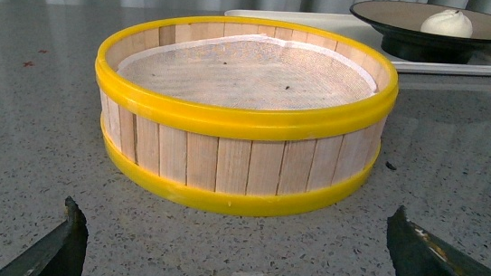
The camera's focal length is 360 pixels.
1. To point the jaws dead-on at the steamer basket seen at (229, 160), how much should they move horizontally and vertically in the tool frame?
Right: 6 millimeters / down: 33 millimeters.
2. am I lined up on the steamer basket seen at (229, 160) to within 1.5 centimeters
Nope.
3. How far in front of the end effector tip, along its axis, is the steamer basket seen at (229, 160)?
90 millimeters.
